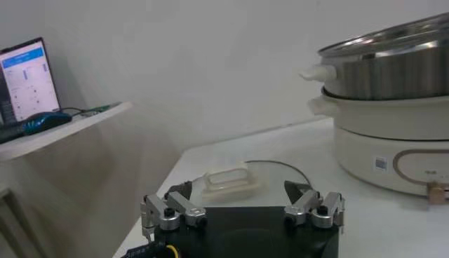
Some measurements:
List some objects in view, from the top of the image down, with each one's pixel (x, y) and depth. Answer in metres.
- stainless steel steamer pot: [410, 60]; 0.261 m
- white plastic handle: [320, 73]; 0.362 m
- laptop: [27, 89]; 0.749 m
- white electric cooker: [385, 92]; 0.292 m
- white plastic handle: [319, 105]; 0.401 m
- black computer mouse: [41, 121]; 0.496 m
- white shelf: [22, 146]; 0.372 m
- white plastic handle: [245, 177]; 0.429 m

